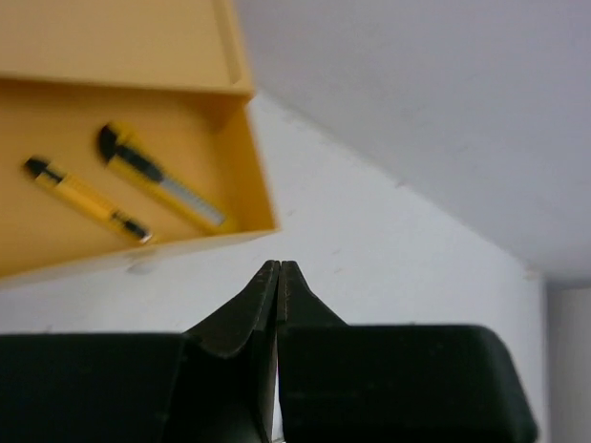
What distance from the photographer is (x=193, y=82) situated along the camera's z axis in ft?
0.815

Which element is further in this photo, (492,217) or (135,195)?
(492,217)

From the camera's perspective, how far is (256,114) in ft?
1.787

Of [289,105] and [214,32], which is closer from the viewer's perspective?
[214,32]

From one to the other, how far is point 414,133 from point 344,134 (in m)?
0.108

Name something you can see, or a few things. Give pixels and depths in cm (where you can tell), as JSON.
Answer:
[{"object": "yellow top drawer", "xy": [131, 88]}, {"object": "yellow utility knife", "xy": [159, 179], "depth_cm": 28.2}]

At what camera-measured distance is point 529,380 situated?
0.706m

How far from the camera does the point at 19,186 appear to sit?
0.241 meters

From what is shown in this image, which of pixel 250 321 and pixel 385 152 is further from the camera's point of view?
pixel 385 152

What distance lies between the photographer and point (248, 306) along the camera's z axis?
0.094 meters

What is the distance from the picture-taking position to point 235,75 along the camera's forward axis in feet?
0.869

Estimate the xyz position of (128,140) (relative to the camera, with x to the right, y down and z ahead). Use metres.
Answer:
(-0.125, -0.060, 0.277)

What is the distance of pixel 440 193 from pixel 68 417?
69.8cm

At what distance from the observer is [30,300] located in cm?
34.8

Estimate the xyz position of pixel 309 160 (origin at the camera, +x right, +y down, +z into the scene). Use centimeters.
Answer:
(2.2, -9.2, 57.3)

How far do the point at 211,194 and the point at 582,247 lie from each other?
73.3 cm

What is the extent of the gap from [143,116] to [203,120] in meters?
0.050

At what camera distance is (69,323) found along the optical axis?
35.9 centimetres
